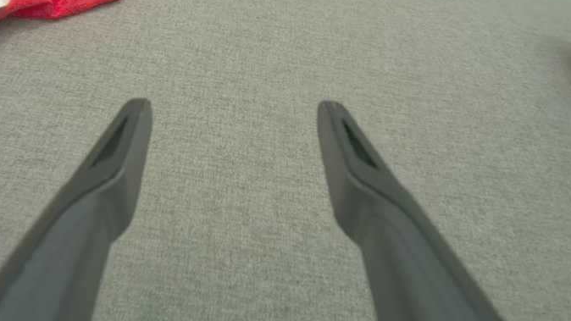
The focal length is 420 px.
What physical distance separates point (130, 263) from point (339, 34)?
202mm

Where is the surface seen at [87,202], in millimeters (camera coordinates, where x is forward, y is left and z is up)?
(71, 35, -8)

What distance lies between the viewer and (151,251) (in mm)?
166

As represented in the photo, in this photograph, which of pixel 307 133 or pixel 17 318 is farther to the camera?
pixel 307 133

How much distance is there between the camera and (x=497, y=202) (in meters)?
0.227

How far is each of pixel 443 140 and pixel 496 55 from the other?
0.118 m

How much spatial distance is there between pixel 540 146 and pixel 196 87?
20.1 cm

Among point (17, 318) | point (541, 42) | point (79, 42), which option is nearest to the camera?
point (17, 318)

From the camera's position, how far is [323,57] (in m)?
0.262

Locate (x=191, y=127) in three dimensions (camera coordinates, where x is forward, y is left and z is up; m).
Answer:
(0.202, 0.047, 0.016)

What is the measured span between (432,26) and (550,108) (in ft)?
0.313

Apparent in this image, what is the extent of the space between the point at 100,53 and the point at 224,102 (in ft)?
0.252

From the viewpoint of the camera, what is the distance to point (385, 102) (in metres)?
0.250

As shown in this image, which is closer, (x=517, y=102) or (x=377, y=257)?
(x=377, y=257)

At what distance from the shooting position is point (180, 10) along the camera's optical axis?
0.840ft

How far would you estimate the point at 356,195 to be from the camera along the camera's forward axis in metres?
0.084

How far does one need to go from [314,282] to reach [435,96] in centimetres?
14.7

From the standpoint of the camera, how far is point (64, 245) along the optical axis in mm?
65

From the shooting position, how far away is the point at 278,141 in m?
0.213

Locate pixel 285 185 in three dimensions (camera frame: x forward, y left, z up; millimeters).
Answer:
(199, 1, -11)

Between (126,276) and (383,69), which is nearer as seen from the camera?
(126,276)

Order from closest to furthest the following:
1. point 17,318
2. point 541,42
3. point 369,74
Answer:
point 17,318, point 369,74, point 541,42

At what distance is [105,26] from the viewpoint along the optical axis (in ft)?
0.750
